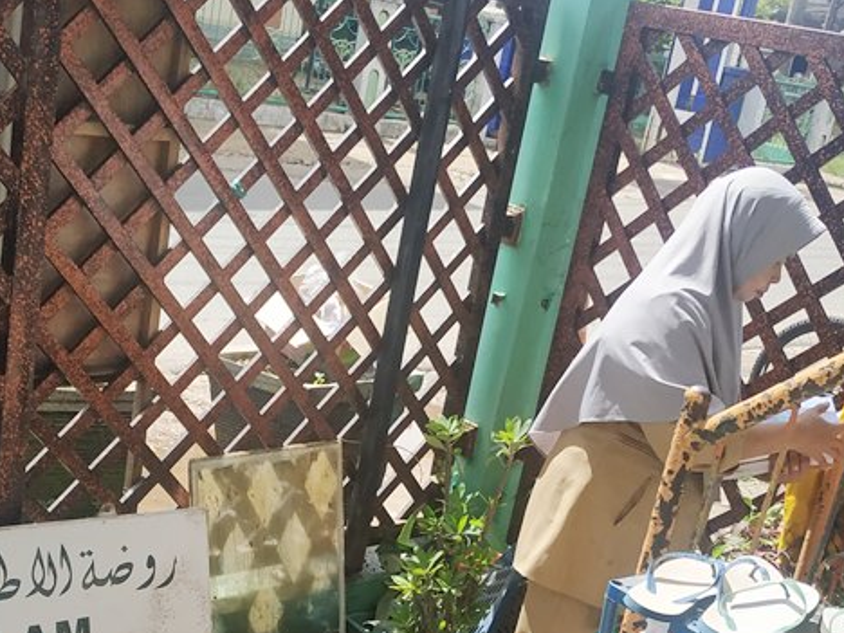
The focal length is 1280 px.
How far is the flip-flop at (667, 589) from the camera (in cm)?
191.6
